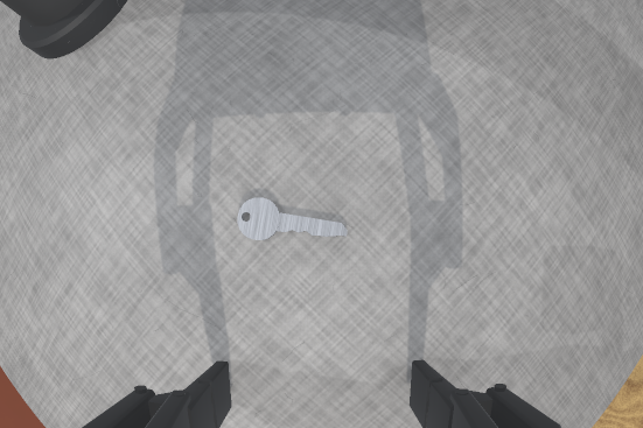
Measure the gap from the fingertips to the key at (279, 222). Tell me briefly. -> Around 75 millimetres to the key at (279, 222).
i need the depth for the point at (474, 321)
Answer in a sentence. -> The depth is 147 millimetres.
How far must the jaws travel forward to reach the level of the point at (521, 387)? Tell me briefly. -> 8 millimetres forward.
Which way should I jog the tool to line it up with the point at (521, 387), left or right? Tell me briefly. -> Right!
By how much should the gripper move forward to bring its tips level with the point at (570, 402)? Tell me briefly. -> 9 millimetres ahead.
